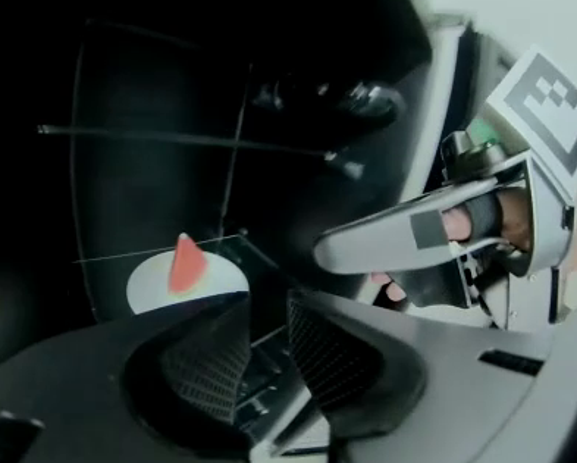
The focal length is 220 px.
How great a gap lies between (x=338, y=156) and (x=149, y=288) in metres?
0.291

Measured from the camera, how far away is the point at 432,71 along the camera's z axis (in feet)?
0.551

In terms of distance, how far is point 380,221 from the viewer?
0.120 meters

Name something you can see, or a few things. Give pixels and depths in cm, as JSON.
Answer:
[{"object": "plate", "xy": [225, 281], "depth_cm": 32.0}]

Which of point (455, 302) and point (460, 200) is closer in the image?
point (460, 200)

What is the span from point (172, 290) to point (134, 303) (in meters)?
0.049

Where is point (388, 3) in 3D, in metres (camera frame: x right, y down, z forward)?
(0.084, -0.169, 0.107)

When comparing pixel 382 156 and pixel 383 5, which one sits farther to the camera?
pixel 382 156

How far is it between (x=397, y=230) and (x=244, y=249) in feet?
1.117

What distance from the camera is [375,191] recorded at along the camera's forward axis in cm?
25.0

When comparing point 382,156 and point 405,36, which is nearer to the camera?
point 405,36

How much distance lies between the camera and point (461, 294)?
5.33 inches

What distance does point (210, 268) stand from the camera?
1.078 feet

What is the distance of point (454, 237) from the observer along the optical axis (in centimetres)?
10.5

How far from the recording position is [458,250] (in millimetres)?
103

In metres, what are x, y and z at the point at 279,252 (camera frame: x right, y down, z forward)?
(-0.015, 0.035, 0.384)

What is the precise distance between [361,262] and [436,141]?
16.1cm

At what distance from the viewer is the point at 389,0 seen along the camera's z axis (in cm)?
10.3
